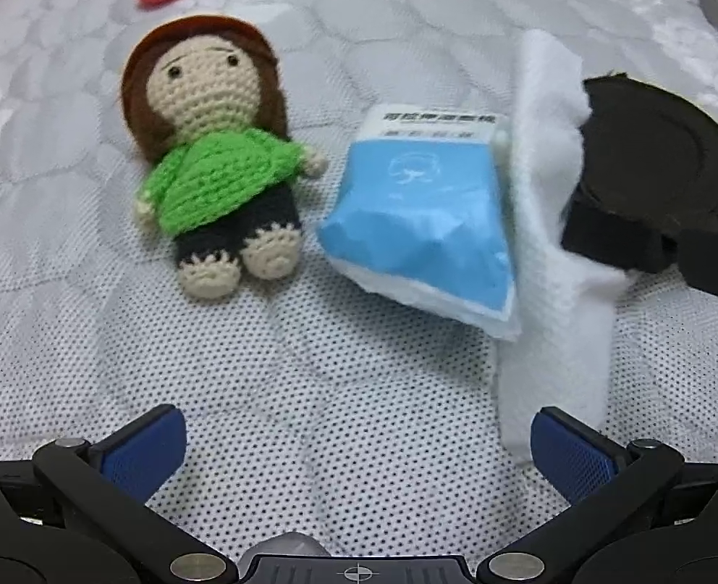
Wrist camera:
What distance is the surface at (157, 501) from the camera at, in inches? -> approximately 6.3 in
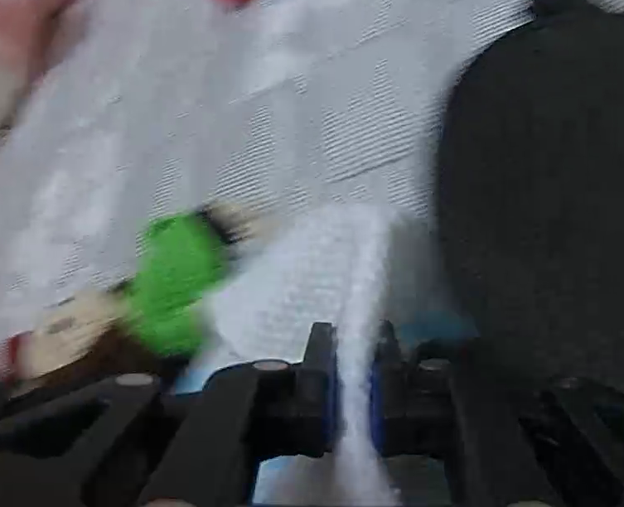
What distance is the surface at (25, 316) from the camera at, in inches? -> approximately 14.3 in
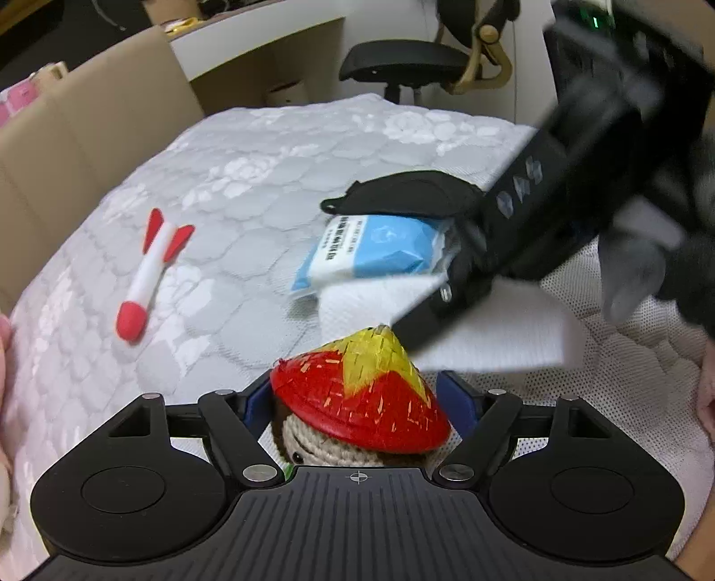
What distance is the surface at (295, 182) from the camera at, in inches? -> approximately 15.4 in
